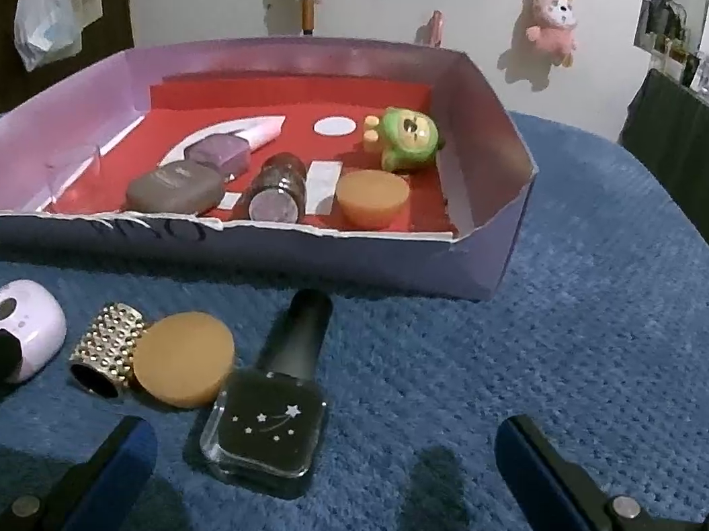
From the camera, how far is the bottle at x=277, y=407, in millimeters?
120 mm.
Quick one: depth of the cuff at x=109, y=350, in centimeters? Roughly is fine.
13 cm.
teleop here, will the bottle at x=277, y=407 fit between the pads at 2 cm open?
No.
